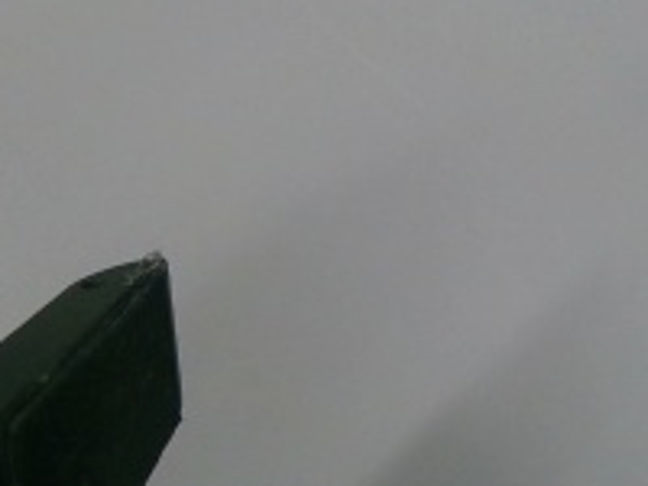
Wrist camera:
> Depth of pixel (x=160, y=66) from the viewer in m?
0.243 metres
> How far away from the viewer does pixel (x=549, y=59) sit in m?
0.207 metres
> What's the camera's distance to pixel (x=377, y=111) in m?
0.210 metres
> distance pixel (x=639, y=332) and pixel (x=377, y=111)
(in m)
0.099 metres
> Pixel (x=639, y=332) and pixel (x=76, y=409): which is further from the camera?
pixel (x=639, y=332)
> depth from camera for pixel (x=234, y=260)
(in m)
0.189 metres
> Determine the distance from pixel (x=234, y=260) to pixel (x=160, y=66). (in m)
0.089 metres
